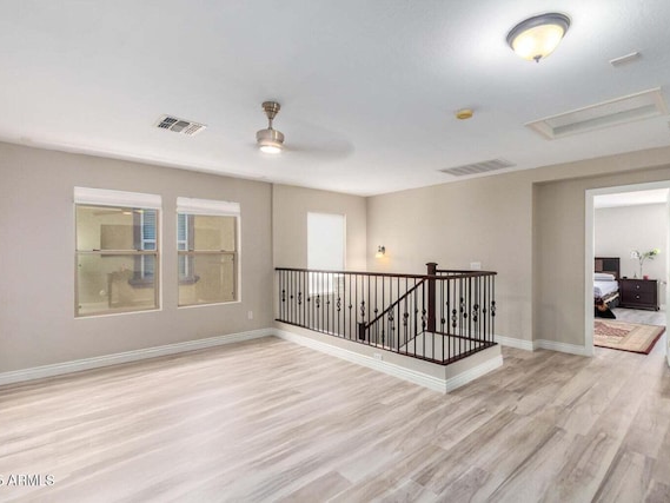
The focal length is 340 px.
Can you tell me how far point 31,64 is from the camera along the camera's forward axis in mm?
2169

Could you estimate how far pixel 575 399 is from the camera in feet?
10.2

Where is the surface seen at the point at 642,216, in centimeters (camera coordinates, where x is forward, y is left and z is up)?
(834, -778, 90)

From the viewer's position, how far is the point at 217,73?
88.5 inches

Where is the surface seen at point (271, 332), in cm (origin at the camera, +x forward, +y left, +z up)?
(570, 104, -135)

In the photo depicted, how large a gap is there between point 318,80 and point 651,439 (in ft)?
11.6

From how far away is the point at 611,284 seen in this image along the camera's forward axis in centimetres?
752

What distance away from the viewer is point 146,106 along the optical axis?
2775 mm

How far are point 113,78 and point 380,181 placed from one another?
3978 mm

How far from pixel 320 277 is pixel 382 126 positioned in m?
3.64

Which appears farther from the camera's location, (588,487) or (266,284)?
(266,284)

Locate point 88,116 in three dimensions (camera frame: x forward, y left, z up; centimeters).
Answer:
(299, 209, 115)

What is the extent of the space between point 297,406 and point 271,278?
2.89m

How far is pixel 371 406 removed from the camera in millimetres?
3047

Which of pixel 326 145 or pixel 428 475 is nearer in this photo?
pixel 428 475

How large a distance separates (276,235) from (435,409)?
3.72 metres

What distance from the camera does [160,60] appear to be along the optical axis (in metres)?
2.10

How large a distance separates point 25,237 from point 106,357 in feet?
5.30

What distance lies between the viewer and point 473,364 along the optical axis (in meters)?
3.70

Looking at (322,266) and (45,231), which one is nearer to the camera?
(45,231)

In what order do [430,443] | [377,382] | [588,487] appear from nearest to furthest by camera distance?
[588,487]
[430,443]
[377,382]

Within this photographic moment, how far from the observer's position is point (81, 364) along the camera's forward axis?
13.5ft

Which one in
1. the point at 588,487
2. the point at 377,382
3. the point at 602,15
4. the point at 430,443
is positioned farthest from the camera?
the point at 377,382
